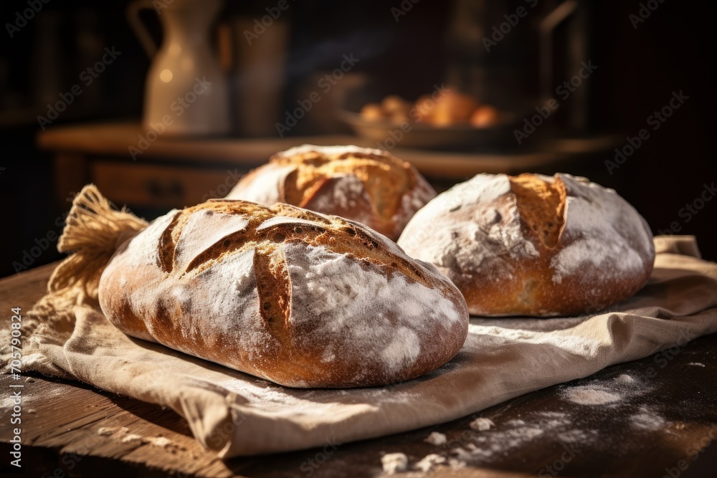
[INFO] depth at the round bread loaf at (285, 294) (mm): 805
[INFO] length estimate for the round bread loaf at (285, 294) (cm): 25.0
